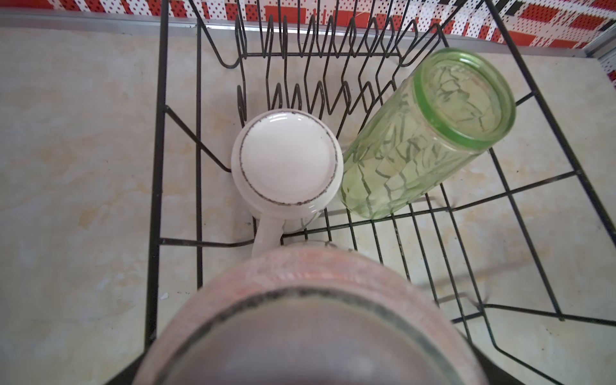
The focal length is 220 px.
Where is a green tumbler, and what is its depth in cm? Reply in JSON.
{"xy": [423, 133], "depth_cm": 12.2}
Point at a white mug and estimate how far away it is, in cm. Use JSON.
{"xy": [286, 159], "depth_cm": 15.5}
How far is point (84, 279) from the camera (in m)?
0.205
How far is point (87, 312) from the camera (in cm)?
19.8
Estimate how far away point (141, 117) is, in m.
0.260
